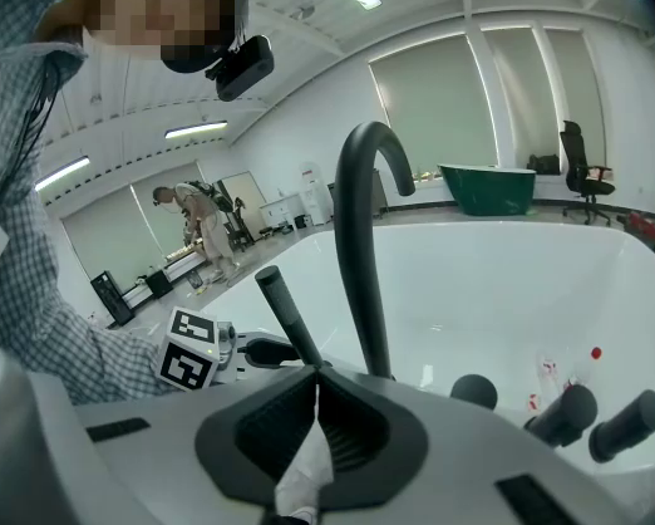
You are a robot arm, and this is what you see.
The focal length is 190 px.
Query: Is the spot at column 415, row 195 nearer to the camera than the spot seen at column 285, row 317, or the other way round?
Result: Going with the spot seen at column 285, row 317.
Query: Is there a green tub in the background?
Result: Yes, there is.
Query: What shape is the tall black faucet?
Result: It is curved over at the top like a hook.
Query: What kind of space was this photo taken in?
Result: A large white indoor room
